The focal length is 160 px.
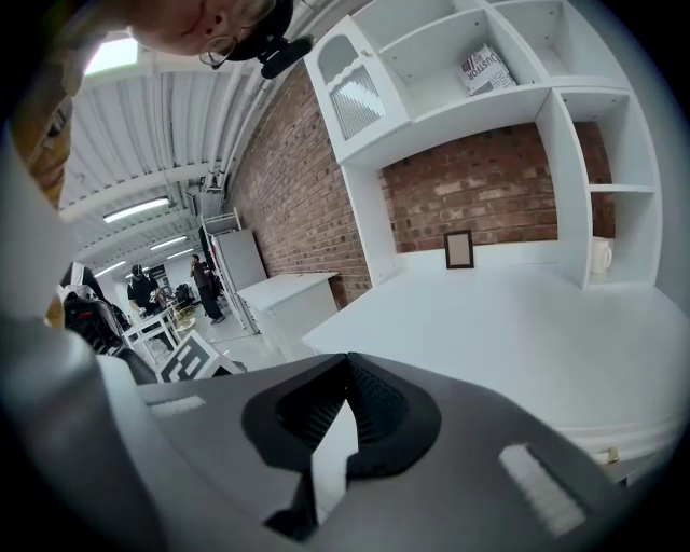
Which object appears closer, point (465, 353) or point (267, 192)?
point (465, 353)

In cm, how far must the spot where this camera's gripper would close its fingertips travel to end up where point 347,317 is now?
37.6

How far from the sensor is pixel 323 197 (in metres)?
1.054

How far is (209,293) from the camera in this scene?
2.957 metres

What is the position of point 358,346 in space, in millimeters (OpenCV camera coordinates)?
(26, 164, 336)

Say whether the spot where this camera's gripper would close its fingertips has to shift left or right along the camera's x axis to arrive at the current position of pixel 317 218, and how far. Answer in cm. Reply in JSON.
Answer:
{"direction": "left", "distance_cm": 21.0}

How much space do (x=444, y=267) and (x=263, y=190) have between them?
1.881 meters

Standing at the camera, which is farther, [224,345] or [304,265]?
[224,345]

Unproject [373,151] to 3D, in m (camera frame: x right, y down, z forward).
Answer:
(0.094, -0.419, 0.486)

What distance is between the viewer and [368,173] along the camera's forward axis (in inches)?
25.17

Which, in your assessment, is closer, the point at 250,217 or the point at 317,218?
the point at 317,218

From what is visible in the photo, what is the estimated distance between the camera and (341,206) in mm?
988

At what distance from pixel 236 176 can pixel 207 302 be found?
267.7 centimetres

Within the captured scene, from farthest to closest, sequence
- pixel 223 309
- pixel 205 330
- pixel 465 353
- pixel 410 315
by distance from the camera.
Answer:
pixel 223 309, pixel 205 330, pixel 410 315, pixel 465 353

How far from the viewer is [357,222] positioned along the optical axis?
0.591m

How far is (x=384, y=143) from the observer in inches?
17.38

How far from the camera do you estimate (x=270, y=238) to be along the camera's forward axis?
1.862 m

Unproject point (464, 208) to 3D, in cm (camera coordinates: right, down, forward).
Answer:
(48.3, -25.9, 55.7)

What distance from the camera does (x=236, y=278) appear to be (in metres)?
1.901

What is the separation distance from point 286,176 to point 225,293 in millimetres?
2162

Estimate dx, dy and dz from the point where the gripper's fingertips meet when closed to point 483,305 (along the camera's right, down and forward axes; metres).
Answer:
(0.338, 0.029, 0.213)

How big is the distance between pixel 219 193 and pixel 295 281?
9.241 feet

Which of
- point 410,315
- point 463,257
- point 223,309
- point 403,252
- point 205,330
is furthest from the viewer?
point 223,309

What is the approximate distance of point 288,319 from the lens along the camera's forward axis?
0.941m

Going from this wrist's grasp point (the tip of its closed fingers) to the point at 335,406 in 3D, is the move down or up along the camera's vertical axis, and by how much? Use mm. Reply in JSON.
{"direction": "down", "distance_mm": 36}

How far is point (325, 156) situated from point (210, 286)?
4130 millimetres

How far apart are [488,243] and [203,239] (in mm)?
3476
